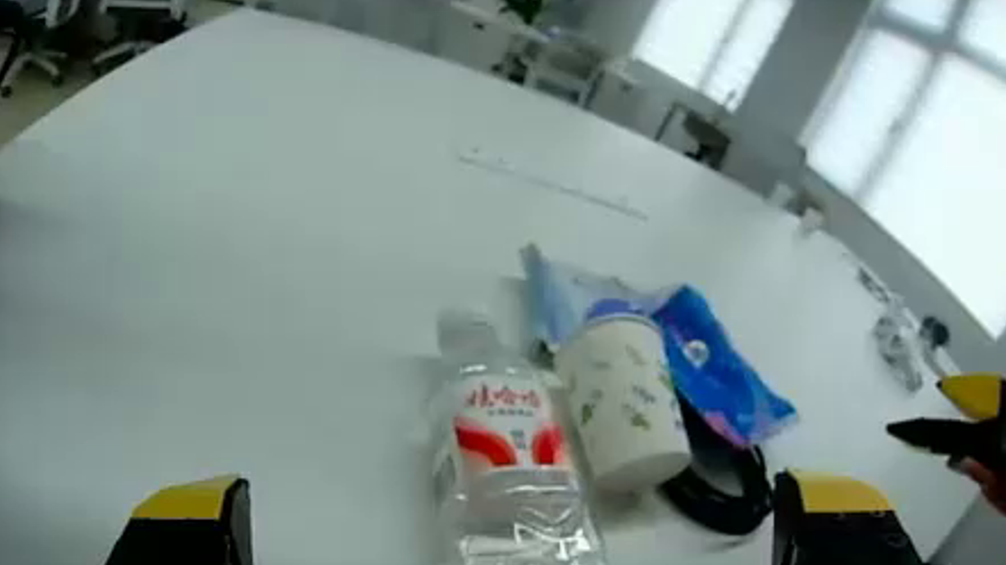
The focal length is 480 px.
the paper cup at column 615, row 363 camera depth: 24.5 cm
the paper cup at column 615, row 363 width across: 5.4 cm
